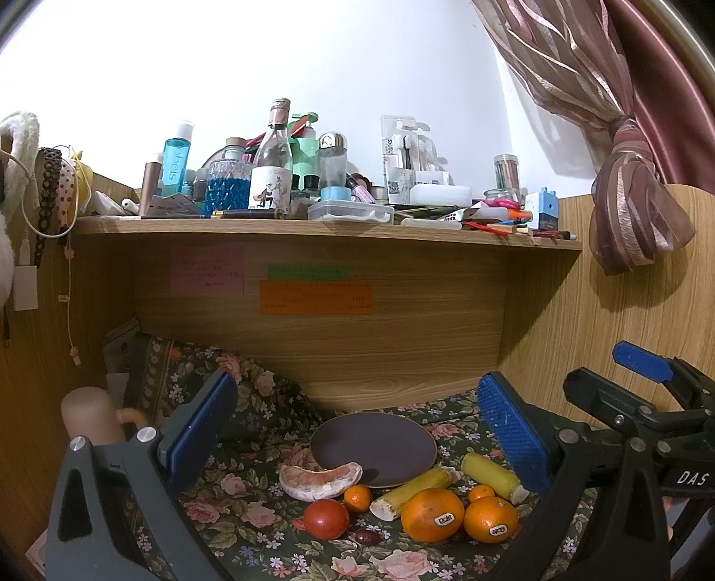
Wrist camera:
Which of the point at 218,172 and the point at 488,361 is at the front, depth-wise? Format: JSON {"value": "point at 218,172"}
In three-dimensional space, how far apart are the point at 538,367 and the point at 387,262? Report lengths in centimetres. Format: JSON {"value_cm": 37.2}
Judging by depth only, is the point at 209,140 nearer to the viewer than the point at 247,464? Format: JSON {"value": false}
The point at 538,367 is how far from the camera? Report lengths in centimetres. Format: JSON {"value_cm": 48.0}
What distance separates the point at 247,464 from the point at 488,361? Report lengths in centimetres. Format: JSON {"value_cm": 54.4}
distance from camera to the point at 387,262? Report lengths in centimetres. Format: JSON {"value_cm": 53.7}
Based on this photo, what's the distance between the point at 209,140 and the point at 218,172? Report lengths in centimetres. Format: JSON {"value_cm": 23.6}
Say the depth of the point at 356,372. Report lengths in centimetres. Format: JSON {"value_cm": 54.8}
